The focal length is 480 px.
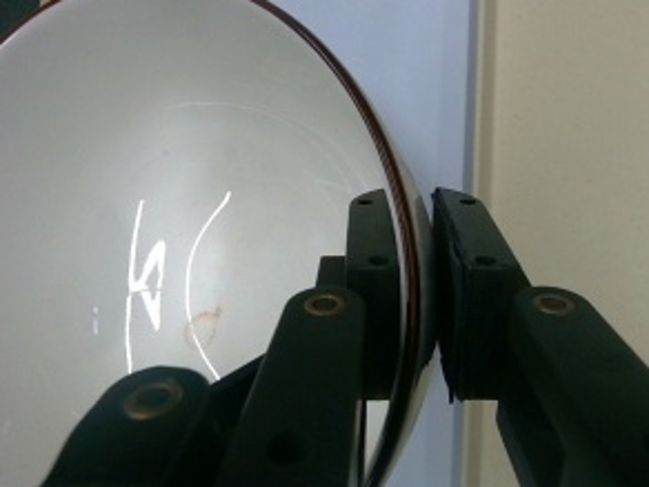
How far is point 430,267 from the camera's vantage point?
93mm

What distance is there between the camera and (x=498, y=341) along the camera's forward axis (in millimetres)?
78

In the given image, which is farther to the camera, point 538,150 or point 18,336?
point 538,150

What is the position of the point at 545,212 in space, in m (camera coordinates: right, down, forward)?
(0.105, -0.015, 0.218)

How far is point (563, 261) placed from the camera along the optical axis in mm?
214

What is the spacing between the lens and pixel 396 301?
3.22 inches

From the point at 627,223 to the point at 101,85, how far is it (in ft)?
0.690

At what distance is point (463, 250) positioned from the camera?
0.278 feet

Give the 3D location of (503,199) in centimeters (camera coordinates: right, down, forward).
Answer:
(8.7, -2.2, 22.6)

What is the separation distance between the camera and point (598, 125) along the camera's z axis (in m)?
0.211

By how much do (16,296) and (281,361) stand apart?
124mm

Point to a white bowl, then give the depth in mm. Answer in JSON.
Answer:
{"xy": [136, 261], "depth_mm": 161}

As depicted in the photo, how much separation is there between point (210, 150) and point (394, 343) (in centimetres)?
8.8

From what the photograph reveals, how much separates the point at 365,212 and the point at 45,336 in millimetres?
113

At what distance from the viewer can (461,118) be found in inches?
9.44

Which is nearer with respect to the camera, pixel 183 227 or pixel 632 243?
pixel 183 227

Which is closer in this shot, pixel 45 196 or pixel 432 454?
pixel 45 196

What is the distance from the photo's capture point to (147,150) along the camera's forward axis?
14.9cm
